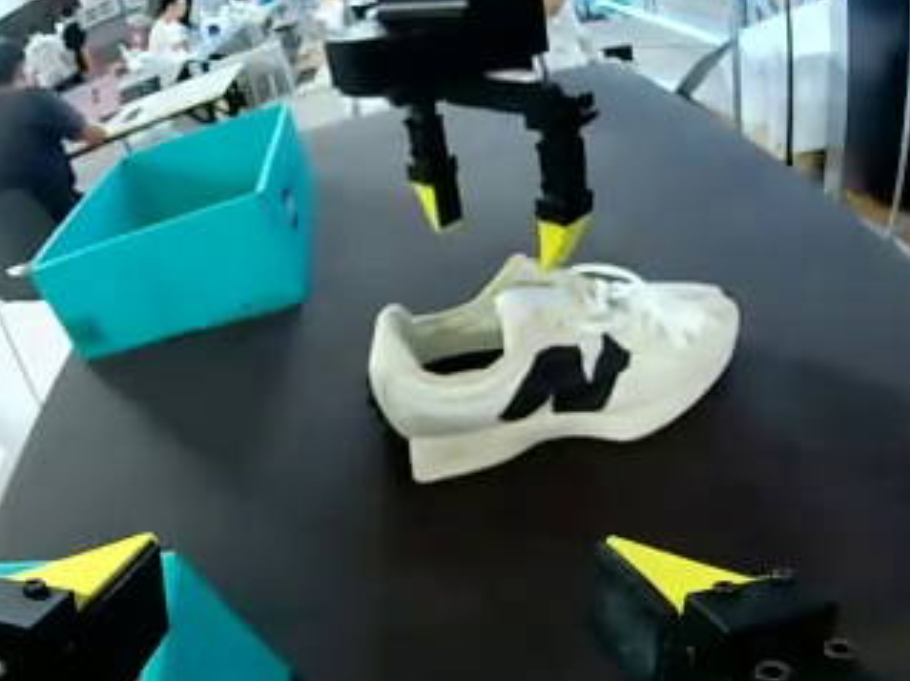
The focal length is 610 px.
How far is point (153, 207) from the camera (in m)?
0.960
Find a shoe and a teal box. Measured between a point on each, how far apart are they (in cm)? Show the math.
Shoe: at (602, 353), depth: about 39.2 cm
Teal box: at (190, 238), depth: about 60.7 cm
Difference across the image: about 36.6 cm
Depth difference = 60.7 - 39.2 = 21.5 cm
Straight-line distance = sqrt(difference across the image^2 + depth difference^2) = sqrt(36.6^2 + 21.5^2) = 42.4 cm
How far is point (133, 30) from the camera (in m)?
4.920
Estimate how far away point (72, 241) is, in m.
0.718
